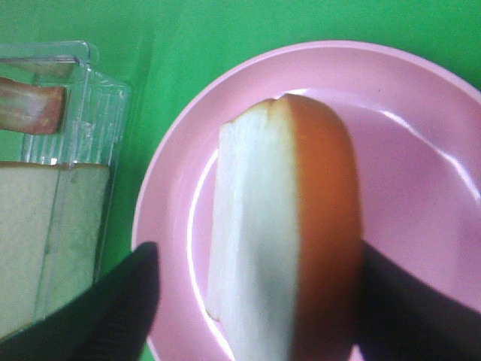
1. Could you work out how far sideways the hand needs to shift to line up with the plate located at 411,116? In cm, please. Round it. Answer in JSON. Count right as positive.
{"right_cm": 8}
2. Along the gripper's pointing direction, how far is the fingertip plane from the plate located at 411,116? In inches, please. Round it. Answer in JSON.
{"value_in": 3}
